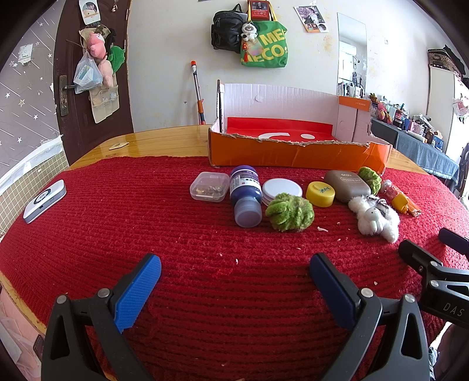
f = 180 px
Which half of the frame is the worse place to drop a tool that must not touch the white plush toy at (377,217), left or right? Right
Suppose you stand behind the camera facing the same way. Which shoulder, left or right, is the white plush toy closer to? Right
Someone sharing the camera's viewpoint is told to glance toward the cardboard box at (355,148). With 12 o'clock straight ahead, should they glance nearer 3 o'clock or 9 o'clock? 3 o'clock
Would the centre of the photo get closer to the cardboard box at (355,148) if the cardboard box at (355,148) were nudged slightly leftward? Yes
